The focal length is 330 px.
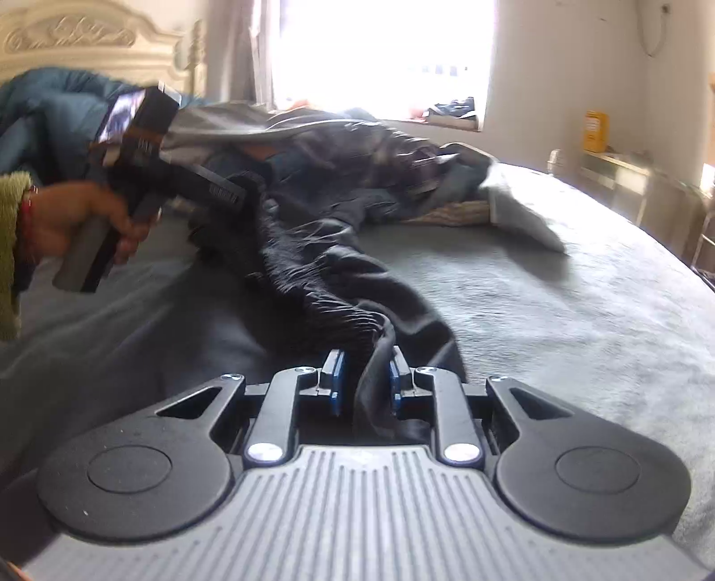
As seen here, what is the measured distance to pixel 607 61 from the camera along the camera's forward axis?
1404mm

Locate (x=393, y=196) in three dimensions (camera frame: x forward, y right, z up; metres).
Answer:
(0.521, 0.050, 0.125)

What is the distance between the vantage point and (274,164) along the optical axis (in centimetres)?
47.1

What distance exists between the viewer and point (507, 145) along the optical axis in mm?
1901

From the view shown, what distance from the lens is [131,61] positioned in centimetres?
105.9

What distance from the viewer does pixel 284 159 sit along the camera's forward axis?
481 mm

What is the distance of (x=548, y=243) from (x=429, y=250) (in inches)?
7.46

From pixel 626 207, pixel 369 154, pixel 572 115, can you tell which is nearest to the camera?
pixel 369 154

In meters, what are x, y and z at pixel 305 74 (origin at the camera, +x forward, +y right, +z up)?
(2.328, -0.465, 1.629)

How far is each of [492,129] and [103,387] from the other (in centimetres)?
224.6

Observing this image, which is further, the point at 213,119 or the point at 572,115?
the point at 572,115

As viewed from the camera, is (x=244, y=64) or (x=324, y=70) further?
(x=324, y=70)

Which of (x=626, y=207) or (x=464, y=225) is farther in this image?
(x=626, y=207)

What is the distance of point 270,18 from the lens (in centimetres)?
172.5

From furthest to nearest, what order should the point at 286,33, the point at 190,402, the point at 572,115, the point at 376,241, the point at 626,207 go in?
1. the point at 286,33
2. the point at 572,115
3. the point at 626,207
4. the point at 376,241
5. the point at 190,402

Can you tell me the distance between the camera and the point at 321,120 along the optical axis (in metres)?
0.529

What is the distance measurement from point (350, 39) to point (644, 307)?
9.361 feet

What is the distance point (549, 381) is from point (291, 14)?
9.228 feet

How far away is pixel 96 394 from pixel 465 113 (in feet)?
8.149

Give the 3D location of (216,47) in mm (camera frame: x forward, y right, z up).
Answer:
(1763, -1030, 1599)

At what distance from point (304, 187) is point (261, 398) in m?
0.472

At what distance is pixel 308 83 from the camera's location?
7.744ft

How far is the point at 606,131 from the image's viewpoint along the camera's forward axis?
1.497 meters
